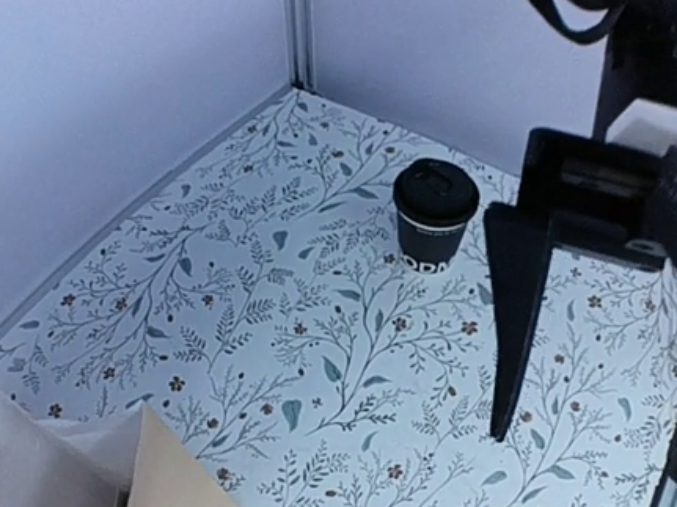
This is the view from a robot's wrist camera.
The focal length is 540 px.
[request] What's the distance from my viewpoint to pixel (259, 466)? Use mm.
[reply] About 466 millimetres.
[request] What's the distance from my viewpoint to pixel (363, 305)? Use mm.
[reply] About 582 millimetres.
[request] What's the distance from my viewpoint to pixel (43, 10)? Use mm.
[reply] About 470 millimetres.
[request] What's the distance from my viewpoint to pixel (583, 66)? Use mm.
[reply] About 602 millimetres.
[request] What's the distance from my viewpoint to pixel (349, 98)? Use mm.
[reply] About 883 millimetres.
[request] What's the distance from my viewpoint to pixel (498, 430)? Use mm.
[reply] About 172 millimetres.
